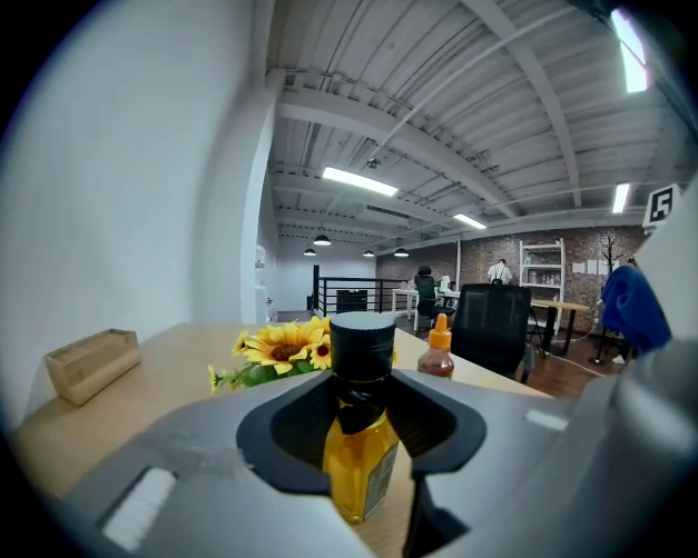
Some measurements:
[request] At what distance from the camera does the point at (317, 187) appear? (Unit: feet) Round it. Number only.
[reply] 10
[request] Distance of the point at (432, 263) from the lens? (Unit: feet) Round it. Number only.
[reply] 18
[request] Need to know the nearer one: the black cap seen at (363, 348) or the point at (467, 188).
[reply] black cap seen at (363, 348)
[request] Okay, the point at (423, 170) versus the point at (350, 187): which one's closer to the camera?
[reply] point at (423, 170)
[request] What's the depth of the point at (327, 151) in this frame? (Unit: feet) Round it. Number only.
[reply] 8
